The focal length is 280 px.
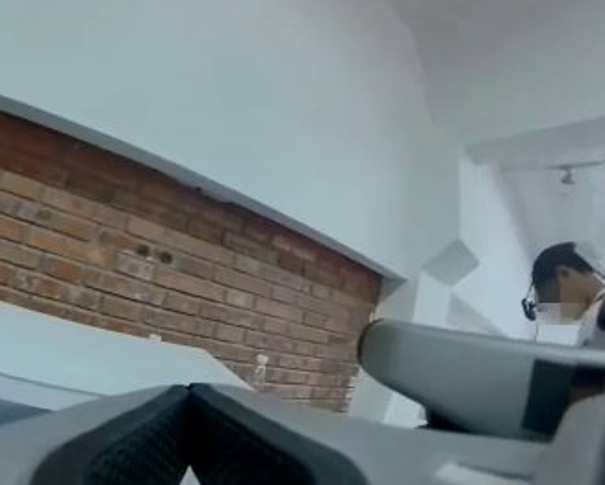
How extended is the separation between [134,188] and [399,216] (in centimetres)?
112.9

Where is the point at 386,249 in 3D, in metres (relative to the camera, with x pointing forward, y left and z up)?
(1.266, -0.362, -0.030)

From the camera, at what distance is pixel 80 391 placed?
0.20 meters

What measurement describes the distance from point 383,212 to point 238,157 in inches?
28.24

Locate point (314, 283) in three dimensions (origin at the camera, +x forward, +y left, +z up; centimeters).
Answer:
(114.2, -5.0, -16.0)

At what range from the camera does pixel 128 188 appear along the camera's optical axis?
25.79 inches

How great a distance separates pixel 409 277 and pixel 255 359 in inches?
32.98

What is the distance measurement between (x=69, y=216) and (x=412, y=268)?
1.41m

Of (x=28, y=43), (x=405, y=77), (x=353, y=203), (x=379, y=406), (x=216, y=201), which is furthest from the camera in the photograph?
(x=405, y=77)

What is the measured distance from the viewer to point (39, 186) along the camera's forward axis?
487 millimetres

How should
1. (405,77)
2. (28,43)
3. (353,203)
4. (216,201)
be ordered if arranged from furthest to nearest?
(405,77), (353,203), (216,201), (28,43)

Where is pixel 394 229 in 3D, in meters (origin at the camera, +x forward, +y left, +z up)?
(1.312, -0.408, 0.057)

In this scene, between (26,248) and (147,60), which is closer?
(26,248)

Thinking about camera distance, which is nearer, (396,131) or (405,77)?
(396,131)

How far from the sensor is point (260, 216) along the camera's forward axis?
0.96m

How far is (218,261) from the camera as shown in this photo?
0.85 meters

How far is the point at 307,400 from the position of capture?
1.13 meters

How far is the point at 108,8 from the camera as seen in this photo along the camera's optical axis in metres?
0.50

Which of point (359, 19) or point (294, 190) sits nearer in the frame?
point (294, 190)

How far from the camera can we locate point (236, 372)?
2.924 feet

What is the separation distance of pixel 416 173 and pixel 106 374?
157.1 cm

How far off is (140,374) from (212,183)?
0.54 meters

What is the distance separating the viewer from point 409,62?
1.63 metres
